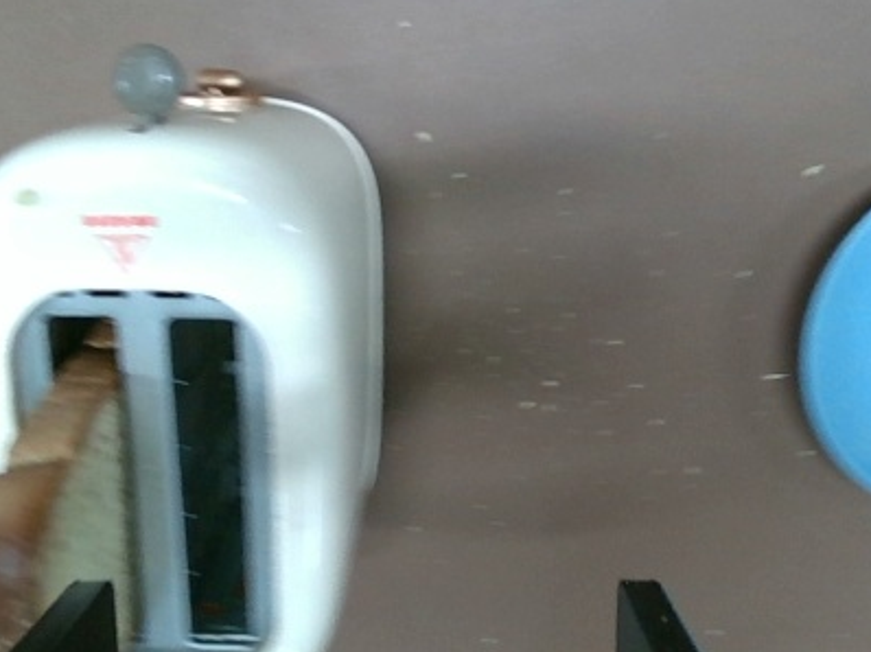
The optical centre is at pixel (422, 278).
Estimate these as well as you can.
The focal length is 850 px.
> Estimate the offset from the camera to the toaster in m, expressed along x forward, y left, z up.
(0.272, 0.070, 0.017)
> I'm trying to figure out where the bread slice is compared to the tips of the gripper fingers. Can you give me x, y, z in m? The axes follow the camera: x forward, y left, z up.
(0.079, 0.097, -0.009)
